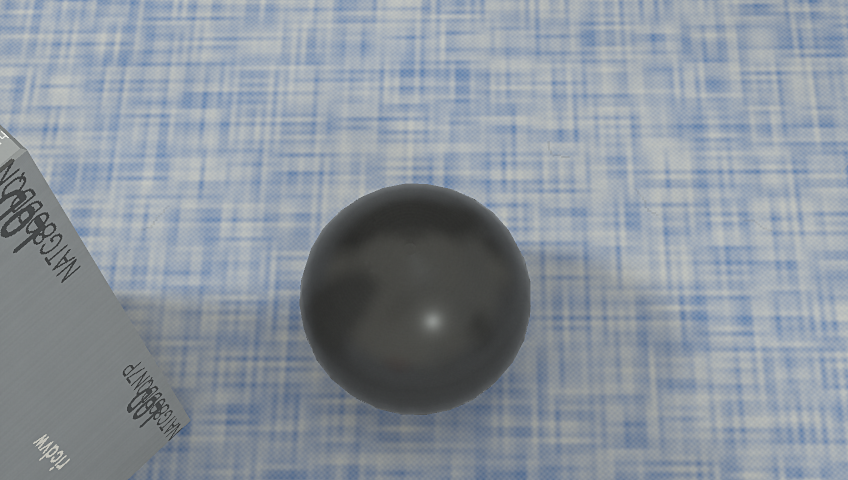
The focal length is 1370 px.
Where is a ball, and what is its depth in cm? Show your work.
Position in the image: (415, 299)
Edges: (300, 299), (530, 299)
Size in the image = 530 - 300 = 230 px
Real size ≈ 6.4 cm
Distance = focal length × real size / size in the image = 1370 × 6.4 / 230 = 38.1 cm
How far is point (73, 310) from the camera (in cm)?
32.2
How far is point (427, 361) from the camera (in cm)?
36.8
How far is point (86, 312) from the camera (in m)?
0.33
